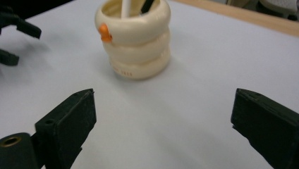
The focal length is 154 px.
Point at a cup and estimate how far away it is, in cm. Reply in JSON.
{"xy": [136, 38], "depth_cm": 17.9}
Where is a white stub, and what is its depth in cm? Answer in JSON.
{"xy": [125, 8], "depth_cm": 20.0}
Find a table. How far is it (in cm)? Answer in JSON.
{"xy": [211, 70], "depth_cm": 24.4}
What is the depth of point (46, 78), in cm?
26.7
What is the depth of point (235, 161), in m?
0.161
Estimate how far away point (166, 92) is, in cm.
22.5
